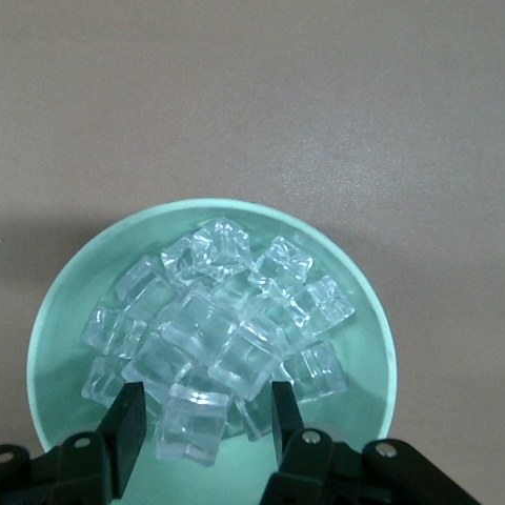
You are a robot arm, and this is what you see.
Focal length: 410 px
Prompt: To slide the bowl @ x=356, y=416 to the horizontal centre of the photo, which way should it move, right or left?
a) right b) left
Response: b

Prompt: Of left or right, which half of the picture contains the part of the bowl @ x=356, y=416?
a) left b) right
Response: b

